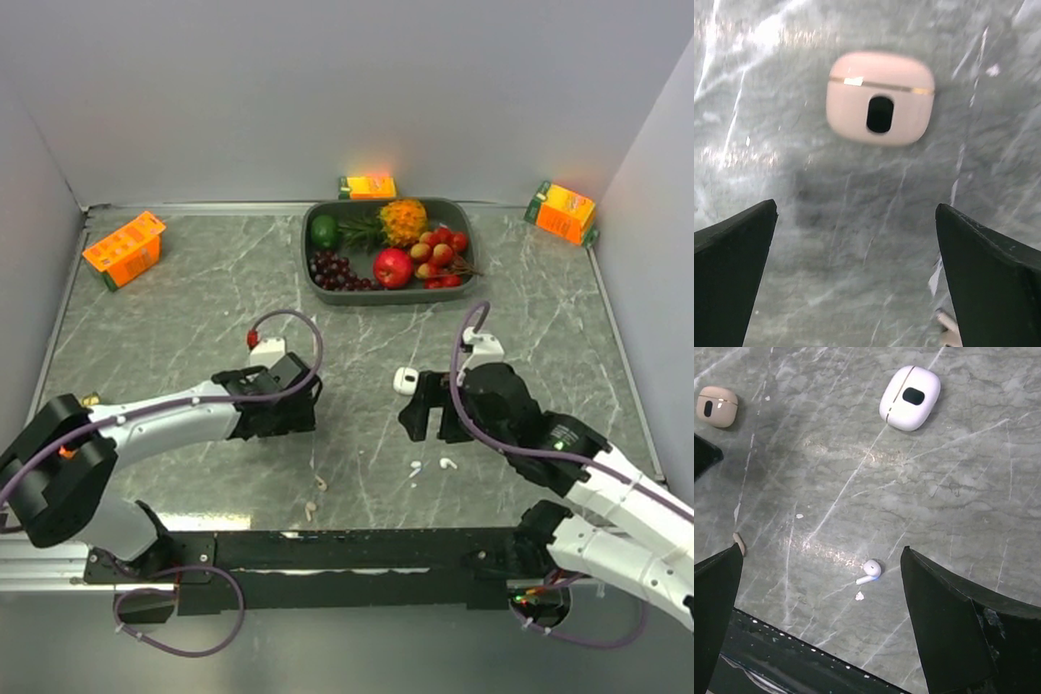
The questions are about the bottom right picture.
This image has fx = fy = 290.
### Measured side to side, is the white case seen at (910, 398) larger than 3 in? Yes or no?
no

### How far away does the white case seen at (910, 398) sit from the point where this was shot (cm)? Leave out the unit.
24.4

